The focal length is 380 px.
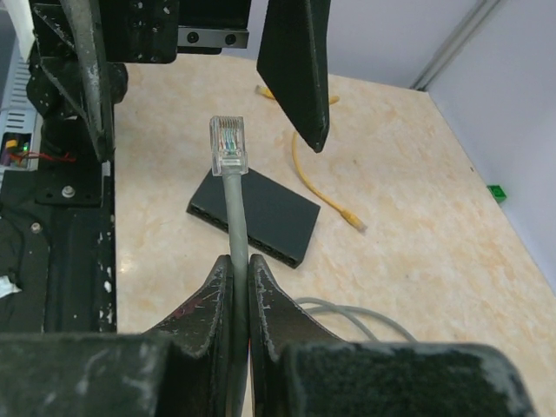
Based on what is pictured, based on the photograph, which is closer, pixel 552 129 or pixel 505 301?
pixel 505 301

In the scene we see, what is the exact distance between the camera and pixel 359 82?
822 mm

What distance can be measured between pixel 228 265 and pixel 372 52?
84.9 centimetres

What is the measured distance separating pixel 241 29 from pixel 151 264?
0.296 m

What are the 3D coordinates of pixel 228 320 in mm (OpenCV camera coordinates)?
(-11, 25, 84)

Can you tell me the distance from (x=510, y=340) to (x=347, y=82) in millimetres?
554

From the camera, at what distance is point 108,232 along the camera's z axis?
41.6 cm

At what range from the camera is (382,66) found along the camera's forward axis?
89.7 centimetres

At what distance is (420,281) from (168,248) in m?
0.365

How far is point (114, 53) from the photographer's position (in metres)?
0.172

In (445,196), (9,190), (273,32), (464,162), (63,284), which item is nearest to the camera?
(273,32)

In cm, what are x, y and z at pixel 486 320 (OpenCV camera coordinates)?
(30.8, 16.6, 57.2)

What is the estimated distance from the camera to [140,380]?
1.20 inches

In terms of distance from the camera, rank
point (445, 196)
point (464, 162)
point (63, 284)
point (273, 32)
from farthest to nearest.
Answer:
point (464, 162) > point (445, 196) > point (63, 284) > point (273, 32)

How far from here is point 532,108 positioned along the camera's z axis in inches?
29.03

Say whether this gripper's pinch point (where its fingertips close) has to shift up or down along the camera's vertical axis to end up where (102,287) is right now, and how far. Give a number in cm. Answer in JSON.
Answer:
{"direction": "down", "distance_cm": 6.1}

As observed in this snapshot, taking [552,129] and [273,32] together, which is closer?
[273,32]

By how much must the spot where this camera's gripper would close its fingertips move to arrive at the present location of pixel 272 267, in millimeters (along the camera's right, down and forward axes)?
(6, 53, 328)

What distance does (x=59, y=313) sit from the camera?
0.347m

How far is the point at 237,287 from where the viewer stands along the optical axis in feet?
0.350

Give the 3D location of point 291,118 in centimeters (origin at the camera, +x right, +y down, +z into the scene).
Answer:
(0.6, -3.9, 16.6)

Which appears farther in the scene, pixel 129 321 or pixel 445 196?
pixel 445 196

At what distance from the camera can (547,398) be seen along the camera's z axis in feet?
1.747

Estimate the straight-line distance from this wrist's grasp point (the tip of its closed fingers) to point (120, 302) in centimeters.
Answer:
28.7

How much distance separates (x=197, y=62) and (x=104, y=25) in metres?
0.525

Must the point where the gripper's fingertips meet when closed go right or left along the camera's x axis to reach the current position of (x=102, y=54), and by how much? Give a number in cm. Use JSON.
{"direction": "left", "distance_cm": 4.5}

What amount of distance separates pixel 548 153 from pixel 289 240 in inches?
21.68
